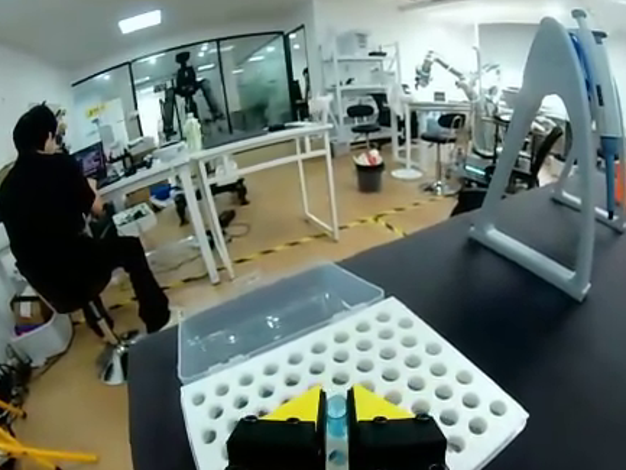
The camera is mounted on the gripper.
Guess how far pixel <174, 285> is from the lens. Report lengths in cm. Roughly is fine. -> 179 cm
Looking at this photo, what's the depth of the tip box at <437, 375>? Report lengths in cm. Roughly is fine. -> 13 cm
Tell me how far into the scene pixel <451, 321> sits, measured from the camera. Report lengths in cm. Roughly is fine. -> 23 cm
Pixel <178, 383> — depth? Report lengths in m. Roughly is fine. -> 0.21 m
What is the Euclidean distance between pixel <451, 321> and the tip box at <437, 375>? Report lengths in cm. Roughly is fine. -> 12 cm
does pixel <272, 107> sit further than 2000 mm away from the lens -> yes
